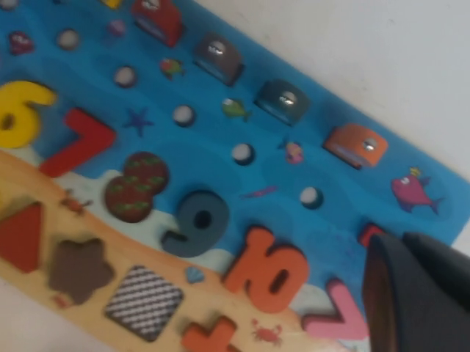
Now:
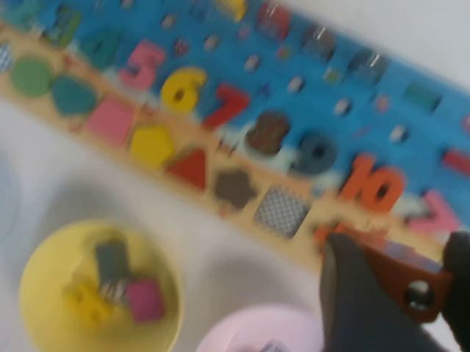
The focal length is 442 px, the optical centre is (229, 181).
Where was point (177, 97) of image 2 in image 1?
[5, 125]
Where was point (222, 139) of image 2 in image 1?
[69, 190]
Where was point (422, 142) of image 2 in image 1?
[338, 210]
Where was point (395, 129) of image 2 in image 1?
[305, 191]
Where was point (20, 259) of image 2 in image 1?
out of view
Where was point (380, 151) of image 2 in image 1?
[284, 220]
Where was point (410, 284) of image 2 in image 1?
out of view
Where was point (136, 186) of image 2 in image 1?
out of view
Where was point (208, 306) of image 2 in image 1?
out of view
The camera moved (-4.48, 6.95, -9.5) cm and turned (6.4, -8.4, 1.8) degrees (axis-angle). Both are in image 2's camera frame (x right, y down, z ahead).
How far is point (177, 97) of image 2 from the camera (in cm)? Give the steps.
Same point in image 1: (5, 125)
Lens distortion: small
With the camera's turn undone = (5, 125) rotated by (-6.4, 8.4, -1.8) degrees = (82, 182)
Parallax in x = 82 - 177 = -95 px
Pixels from centre = 82 - 229 = -147 px
Depth = (focal length * move right - pixels from centre * move ahead) / parallax = (442 * (-4.48) - (-147) * (-9.5)) / (-95) = (-1980.16 - 1396.5) / (-95) = -3376.66 / (-95) = 35.5 cm
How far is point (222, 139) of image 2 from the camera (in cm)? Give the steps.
Same point in image 1: (69, 190)
Lens distortion: small
With the camera's turn undone = (69, 190) rotated by (-6.4, 8.4, -1.8) degrees = (139, 242)
Parallax in y = 242 - 139 = 103 px
Pixels from centre = 242 - 181 = 61 px
Depth = (focal length * move down - pixels from centre * move ahead) / parallax = (442 * 6.95 - 61 * (-9.5)) / 103 = (3071.9 - (-579.5)) / 103 = 3651.4 / 103 = 35.5 cm
